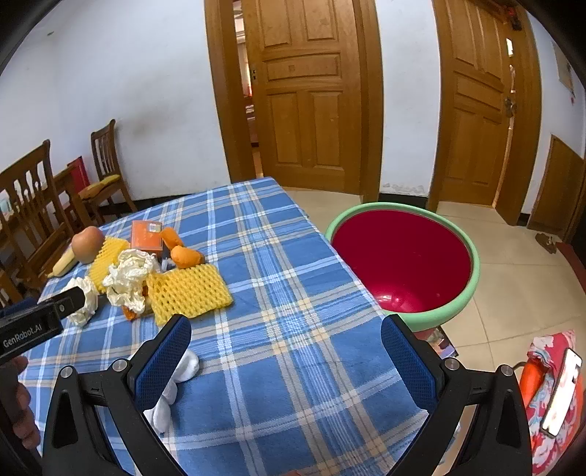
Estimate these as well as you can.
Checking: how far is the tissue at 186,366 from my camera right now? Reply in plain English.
It's about 16.1cm away.
